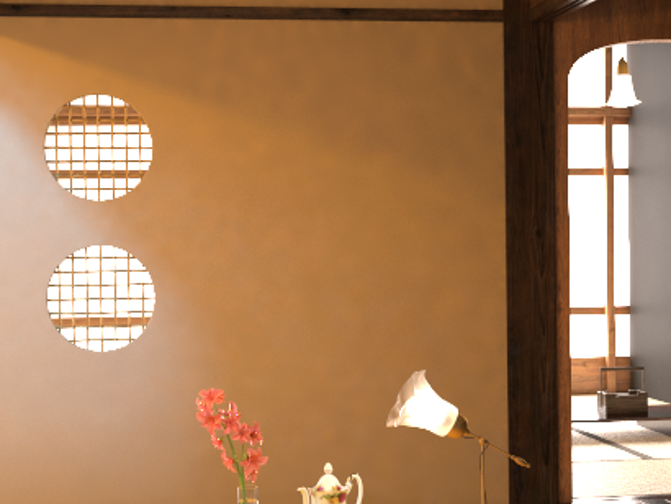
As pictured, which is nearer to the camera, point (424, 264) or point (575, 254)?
point (424, 264)

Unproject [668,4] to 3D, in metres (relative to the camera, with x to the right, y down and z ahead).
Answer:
(1.40, -1.04, 6.08)

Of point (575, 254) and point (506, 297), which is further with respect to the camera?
point (575, 254)

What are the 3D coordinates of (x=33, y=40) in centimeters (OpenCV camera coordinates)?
(-118, -83, 571)

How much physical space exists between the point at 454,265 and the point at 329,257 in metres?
0.52

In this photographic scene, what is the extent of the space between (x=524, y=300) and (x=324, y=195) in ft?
3.07

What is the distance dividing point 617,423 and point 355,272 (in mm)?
3394

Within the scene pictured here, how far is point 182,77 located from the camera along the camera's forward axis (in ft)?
19.0

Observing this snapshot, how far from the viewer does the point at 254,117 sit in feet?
19.1

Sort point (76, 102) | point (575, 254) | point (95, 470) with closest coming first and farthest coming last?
point (95, 470) < point (575, 254) < point (76, 102)

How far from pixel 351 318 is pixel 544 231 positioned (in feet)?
2.90

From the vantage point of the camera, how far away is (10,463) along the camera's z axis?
5695 millimetres

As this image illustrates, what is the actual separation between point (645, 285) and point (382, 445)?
4.71 meters

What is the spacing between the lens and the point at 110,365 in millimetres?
5750

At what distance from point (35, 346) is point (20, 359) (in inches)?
3.0

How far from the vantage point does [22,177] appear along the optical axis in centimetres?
570

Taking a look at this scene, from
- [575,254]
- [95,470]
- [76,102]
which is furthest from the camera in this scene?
[76,102]

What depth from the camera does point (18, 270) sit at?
18.7ft

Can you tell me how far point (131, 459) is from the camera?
576 cm

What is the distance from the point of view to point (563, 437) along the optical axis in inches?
237

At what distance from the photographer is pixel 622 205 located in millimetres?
14859

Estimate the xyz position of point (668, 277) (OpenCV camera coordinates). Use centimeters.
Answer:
(224, 17, 971)

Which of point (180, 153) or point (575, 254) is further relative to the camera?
point (575, 254)
